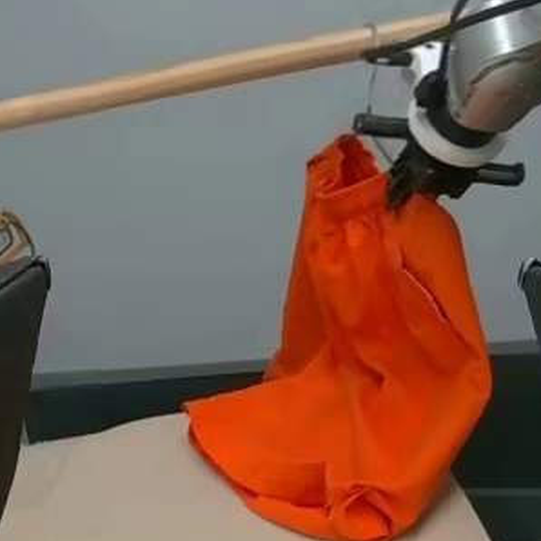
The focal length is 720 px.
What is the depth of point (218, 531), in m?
0.50
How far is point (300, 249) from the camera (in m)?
0.65
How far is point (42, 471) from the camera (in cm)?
63.6
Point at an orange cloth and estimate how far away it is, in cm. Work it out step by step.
Pixel: (336, 447)
Edge pixels: (276, 522), (437, 205)
Apparent span = √((437 − 276)² + (522 − 205)²) = 356 px
Physical span ≈ 24.8 cm
Distance = focal length × physical span / apparent span = 720 × 24.8 / 356 = 50.2 cm
